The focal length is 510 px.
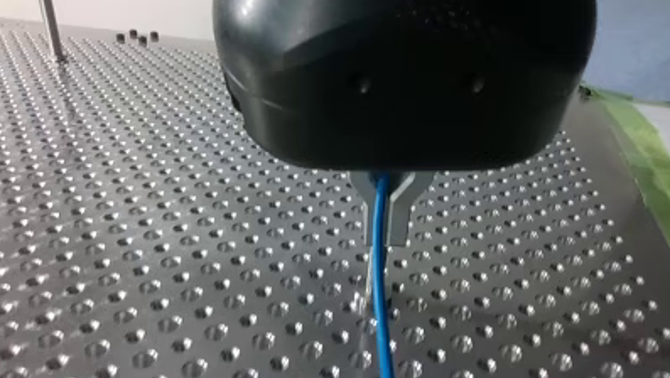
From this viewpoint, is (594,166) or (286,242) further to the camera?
(594,166)

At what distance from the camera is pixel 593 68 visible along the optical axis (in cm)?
65.2

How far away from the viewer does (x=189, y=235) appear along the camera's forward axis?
0.899ft

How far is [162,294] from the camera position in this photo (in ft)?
0.756

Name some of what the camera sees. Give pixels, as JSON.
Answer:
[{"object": "blue cable", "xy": [378, 319]}]

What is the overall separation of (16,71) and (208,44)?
0.223m

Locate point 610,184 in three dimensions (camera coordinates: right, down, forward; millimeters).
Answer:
(195, -3, 361)

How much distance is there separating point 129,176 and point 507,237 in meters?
0.234

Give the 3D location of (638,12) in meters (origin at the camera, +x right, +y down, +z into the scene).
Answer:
(0.378, -0.219, 0.638)

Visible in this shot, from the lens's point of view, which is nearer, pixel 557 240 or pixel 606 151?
pixel 557 240

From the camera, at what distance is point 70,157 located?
0.350 metres

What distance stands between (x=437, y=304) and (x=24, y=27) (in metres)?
0.683

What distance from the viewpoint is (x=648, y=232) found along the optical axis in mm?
303

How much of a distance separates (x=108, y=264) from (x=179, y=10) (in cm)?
71.3

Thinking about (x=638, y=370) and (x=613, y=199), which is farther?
(x=613, y=199)

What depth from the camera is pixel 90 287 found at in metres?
0.232

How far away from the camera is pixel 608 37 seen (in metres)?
0.652

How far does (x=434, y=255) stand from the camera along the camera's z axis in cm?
26.9
